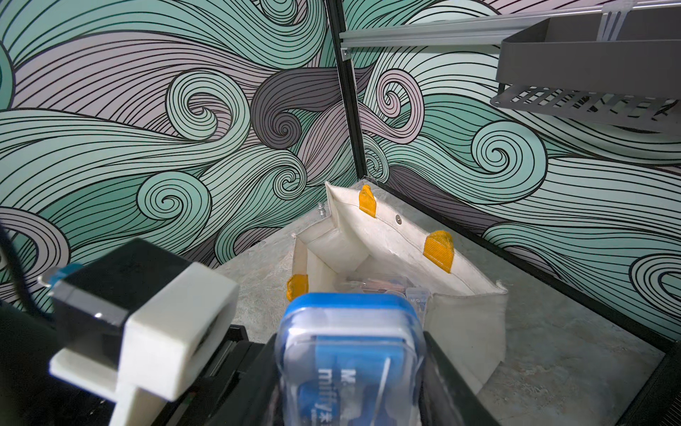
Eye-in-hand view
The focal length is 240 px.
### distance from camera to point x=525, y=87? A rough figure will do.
26 cm

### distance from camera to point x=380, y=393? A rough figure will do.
8 cm

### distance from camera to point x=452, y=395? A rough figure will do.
7 cm

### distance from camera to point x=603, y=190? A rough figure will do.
35 cm

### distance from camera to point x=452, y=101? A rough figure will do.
48 cm

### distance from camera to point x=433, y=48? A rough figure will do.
46 cm

